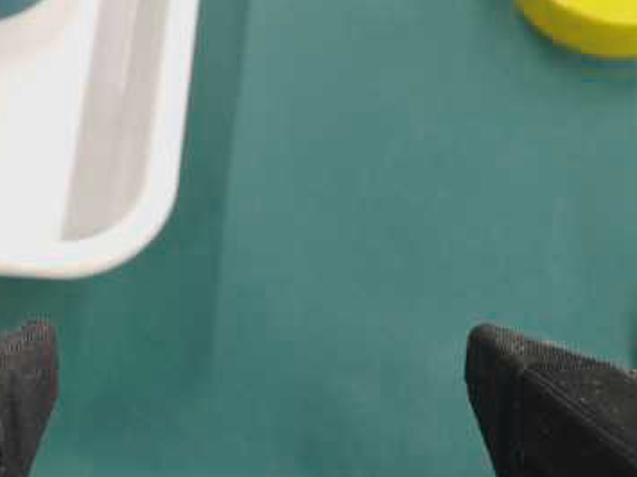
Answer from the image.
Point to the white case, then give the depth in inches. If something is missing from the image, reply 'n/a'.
122,153, 14.9 inches
